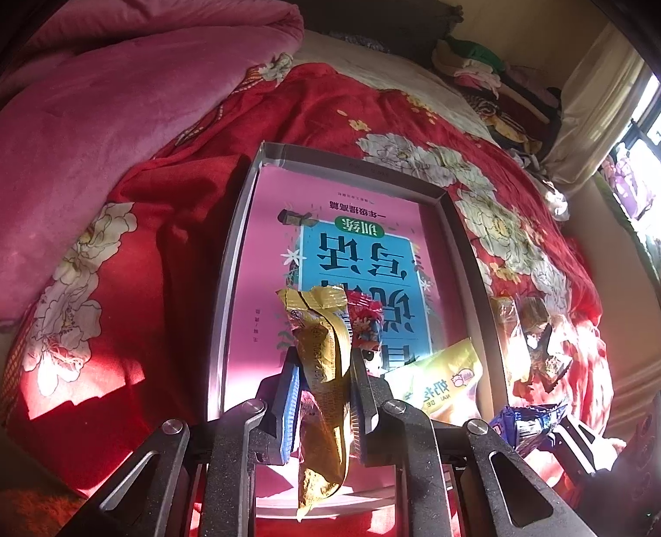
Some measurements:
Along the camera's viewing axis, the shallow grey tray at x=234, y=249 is 18.9 cm out.
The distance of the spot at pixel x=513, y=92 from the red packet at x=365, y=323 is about 190.7 cm.
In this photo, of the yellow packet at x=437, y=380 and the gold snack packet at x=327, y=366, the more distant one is the yellow packet.
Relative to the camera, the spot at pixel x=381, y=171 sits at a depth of 28.3 cm.
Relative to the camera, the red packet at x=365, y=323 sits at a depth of 16.9 cm.
